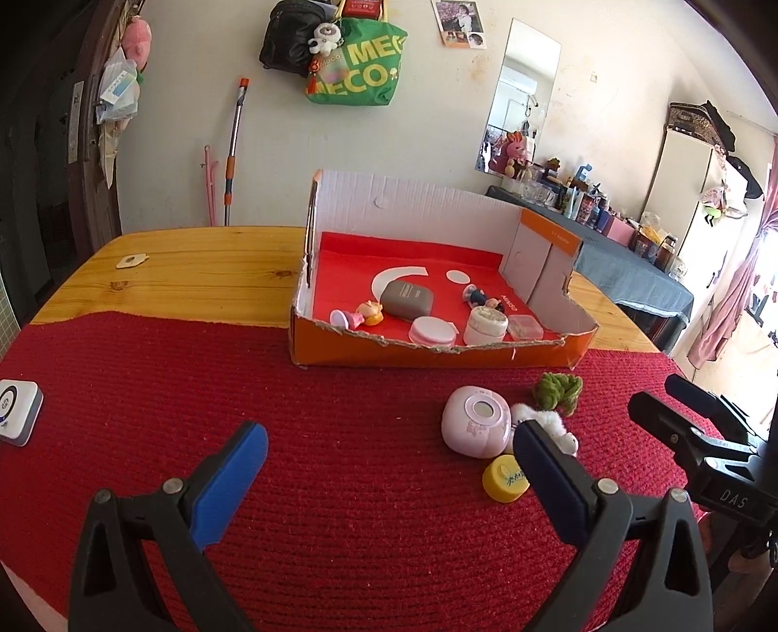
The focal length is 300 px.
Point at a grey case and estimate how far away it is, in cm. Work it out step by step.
Position in the image: (406, 299)
Edge pixels: (381, 293), (431, 308)
Apparent span = sqrt((431 - 381)^2 + (308 - 293)^2) = 52 px
Actual span ≈ 4.8 cm
Distance from the camera = focal length * actual span / apparent span = 300 * 4.8 / 52 = 27.7 cm
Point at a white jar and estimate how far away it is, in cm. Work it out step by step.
Position in the image: (485, 325)
Edge pixels: (466, 323), (505, 334)
Apparent span = sqrt((505 - 466)^2 + (334 - 323)^2) = 41 px
Actual span ≈ 3.5 cm
Distance from the camera = focal length * actual span / apparent span = 300 * 3.5 / 41 = 25.6 cm
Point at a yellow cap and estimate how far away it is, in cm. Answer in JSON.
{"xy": [505, 478], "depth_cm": 15.3}
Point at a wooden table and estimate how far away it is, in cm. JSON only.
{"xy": [194, 272], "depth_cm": 29.5}
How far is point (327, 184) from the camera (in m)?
0.309
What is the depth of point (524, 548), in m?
0.127
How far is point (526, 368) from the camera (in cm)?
25.6
